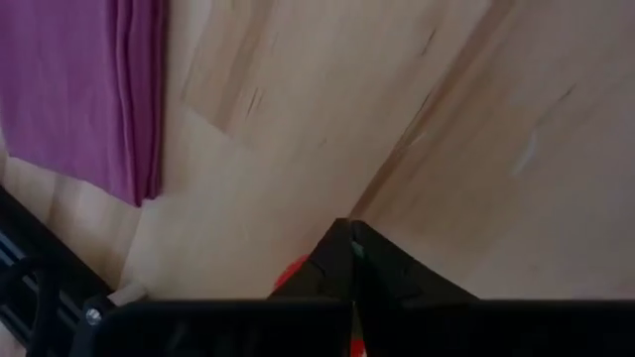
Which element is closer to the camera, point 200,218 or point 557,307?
point 557,307

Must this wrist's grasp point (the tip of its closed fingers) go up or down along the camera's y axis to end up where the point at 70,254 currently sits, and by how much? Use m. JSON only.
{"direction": "down", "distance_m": 0.027}

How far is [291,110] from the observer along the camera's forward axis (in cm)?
12.5

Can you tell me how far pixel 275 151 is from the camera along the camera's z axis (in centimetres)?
13.1

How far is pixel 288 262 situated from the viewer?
0.458ft

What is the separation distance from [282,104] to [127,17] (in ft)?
0.25

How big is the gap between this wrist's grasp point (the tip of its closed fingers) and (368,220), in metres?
0.01

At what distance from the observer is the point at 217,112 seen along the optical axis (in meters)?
0.14

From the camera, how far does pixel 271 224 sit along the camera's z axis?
139mm

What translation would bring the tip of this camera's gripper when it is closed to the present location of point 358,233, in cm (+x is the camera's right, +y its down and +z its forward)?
(0.1, -0.4, -1.6)

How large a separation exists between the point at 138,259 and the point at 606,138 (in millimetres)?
210

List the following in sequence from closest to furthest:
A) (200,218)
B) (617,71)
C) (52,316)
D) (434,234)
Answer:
(617,71)
(434,234)
(200,218)
(52,316)

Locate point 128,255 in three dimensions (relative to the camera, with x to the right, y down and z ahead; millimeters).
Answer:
(-108, 42, 180)

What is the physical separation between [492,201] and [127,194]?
15.6cm

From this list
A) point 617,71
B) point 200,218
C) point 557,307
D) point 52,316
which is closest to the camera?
point 557,307

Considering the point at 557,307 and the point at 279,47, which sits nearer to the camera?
the point at 557,307

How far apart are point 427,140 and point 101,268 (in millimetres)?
200

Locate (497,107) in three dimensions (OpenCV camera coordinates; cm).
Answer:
(5.5, -2.3, 9.8)

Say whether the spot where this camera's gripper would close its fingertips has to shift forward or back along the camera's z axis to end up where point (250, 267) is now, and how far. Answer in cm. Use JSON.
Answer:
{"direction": "forward", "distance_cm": 3.9}

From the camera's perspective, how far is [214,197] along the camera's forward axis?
148 millimetres

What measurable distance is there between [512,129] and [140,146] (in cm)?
15.0

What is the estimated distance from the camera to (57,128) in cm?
16.6

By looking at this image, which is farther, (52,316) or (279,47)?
(52,316)

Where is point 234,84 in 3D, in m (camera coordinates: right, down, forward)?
(-0.035, -0.040, 0.132)

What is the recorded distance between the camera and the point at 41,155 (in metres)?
0.18

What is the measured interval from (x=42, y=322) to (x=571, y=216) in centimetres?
26.8

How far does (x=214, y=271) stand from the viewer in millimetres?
157
